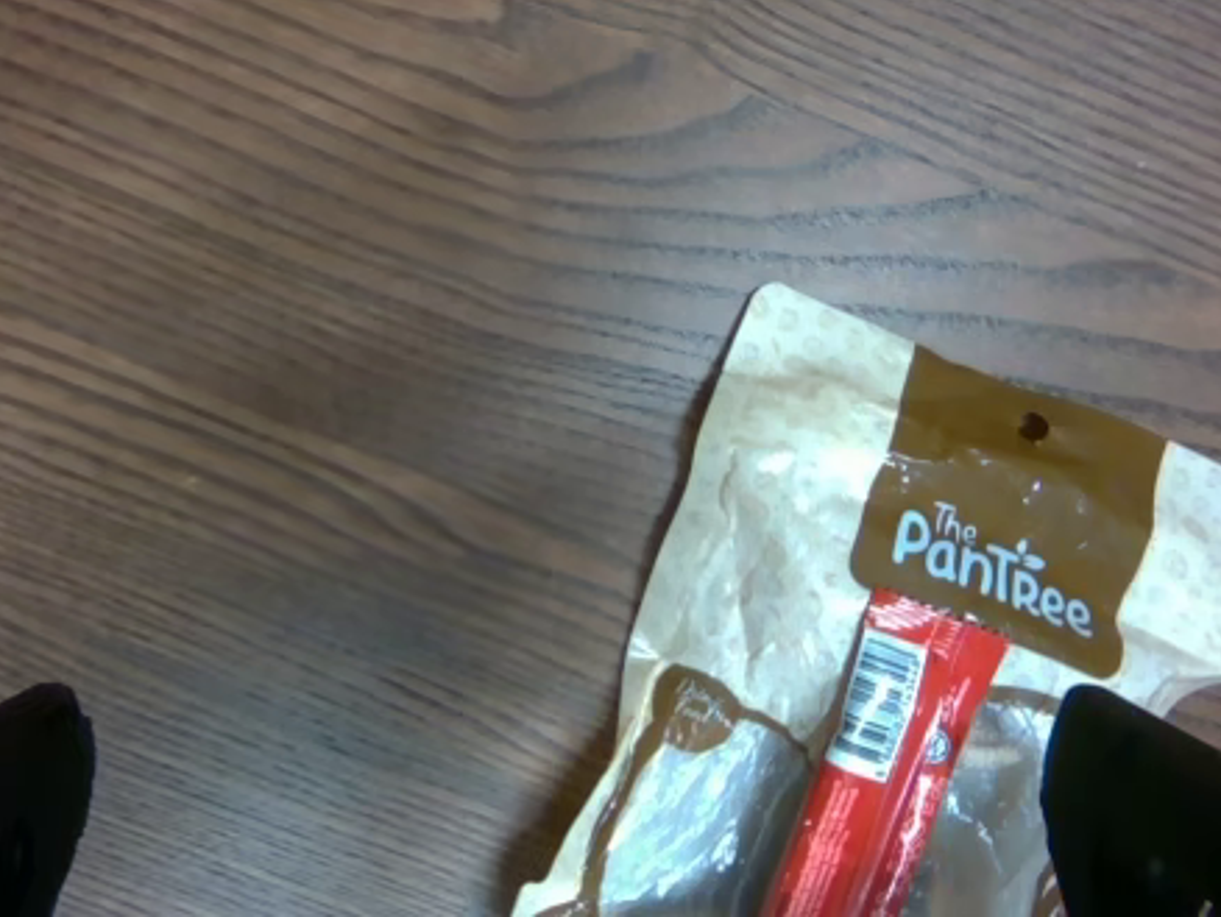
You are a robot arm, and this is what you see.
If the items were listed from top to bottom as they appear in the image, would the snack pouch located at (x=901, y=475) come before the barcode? yes
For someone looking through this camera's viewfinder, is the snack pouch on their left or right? right
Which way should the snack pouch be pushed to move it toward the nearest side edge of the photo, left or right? right
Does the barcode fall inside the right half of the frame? yes
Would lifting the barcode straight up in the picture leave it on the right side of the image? yes
